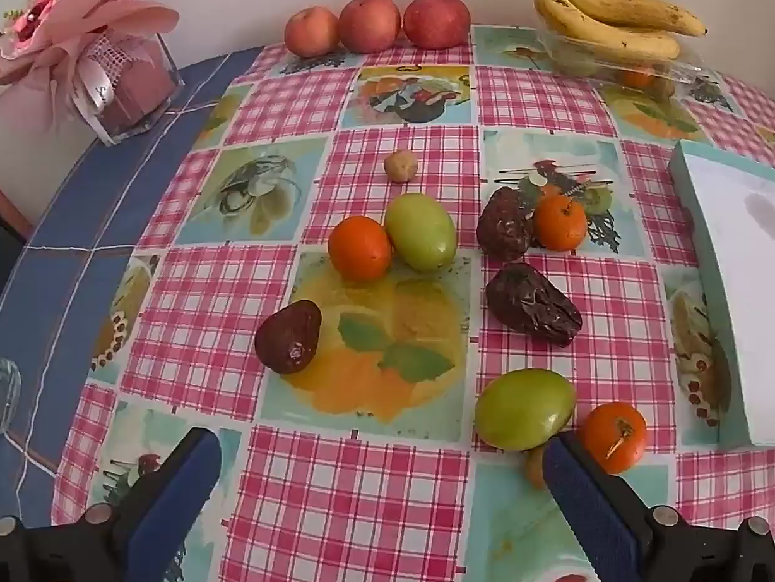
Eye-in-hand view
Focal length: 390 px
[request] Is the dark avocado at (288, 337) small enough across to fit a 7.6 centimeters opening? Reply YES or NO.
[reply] YES
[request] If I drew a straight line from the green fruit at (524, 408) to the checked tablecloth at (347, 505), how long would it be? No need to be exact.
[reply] 10 centimeters
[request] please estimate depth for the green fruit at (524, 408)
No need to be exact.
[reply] 16 centimeters
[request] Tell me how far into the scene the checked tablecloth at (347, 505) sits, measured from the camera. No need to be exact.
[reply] 18 centimeters
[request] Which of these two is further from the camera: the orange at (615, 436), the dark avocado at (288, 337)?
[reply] The dark avocado
